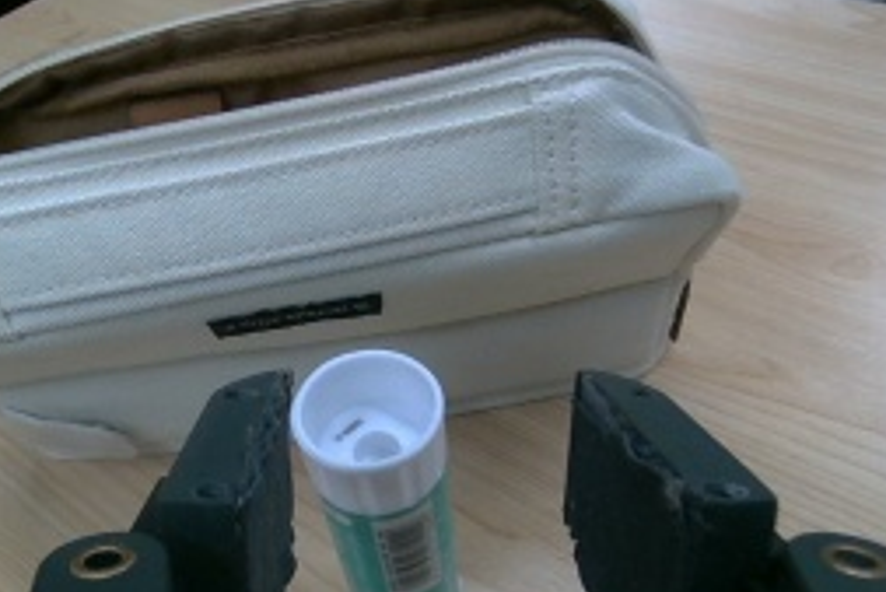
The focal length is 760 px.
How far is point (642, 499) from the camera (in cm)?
8.0
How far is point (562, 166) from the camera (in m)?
0.153
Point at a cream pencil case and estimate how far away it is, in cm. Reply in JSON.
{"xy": [295, 229], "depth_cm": 15.4}
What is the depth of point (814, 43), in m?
0.348
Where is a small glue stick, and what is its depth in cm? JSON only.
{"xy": [386, 509], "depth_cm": 12.6}
